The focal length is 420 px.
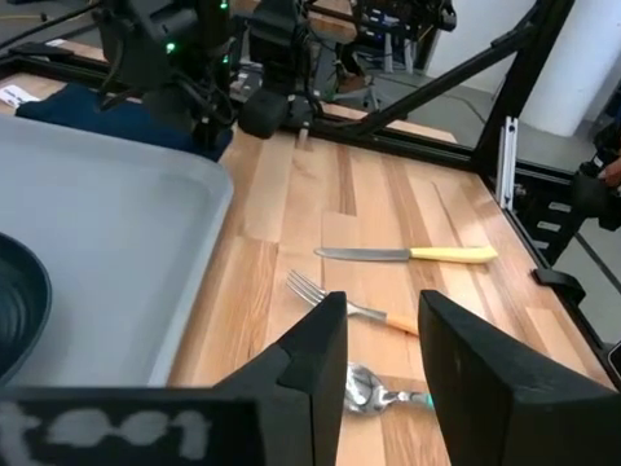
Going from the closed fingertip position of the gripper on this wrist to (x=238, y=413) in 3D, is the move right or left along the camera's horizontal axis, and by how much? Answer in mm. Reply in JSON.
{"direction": "left", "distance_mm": 26}

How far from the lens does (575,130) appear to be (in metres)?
3.866

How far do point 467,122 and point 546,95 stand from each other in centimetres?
77.5

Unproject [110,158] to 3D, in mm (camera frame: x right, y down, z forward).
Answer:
(-222, -83, 490)

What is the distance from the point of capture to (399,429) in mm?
287

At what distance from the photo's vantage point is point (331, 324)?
0.084 meters

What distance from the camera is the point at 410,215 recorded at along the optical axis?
541 millimetres

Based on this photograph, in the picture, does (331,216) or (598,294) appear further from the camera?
(598,294)

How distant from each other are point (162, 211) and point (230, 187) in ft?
0.243

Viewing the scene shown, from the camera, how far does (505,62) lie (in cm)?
60.8

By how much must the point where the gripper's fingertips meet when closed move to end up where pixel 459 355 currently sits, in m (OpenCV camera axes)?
(0.007, 0.002, -0.033)

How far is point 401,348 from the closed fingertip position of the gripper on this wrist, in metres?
0.260

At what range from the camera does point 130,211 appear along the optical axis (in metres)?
0.423

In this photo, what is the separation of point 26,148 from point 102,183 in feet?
0.323

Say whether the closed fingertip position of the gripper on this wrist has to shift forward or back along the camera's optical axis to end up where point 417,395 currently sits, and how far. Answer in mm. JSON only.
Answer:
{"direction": "forward", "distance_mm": 201}

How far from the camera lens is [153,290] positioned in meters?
0.347

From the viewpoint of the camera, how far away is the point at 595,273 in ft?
7.090

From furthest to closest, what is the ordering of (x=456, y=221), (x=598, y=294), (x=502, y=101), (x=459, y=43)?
(x=459, y=43)
(x=598, y=294)
(x=502, y=101)
(x=456, y=221)

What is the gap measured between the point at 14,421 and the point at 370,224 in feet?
1.560

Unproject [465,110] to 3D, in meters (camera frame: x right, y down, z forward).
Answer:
(1.512, -1.195, 3.971)

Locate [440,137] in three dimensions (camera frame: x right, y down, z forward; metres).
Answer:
(0.245, -0.178, 0.768)

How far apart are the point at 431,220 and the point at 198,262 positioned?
1.030ft

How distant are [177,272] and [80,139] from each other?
0.230 meters

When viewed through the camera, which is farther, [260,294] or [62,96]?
[62,96]

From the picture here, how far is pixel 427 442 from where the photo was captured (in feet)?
0.929

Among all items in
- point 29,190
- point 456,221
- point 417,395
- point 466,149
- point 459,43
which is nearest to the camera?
point 417,395

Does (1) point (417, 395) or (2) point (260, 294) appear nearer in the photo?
(1) point (417, 395)
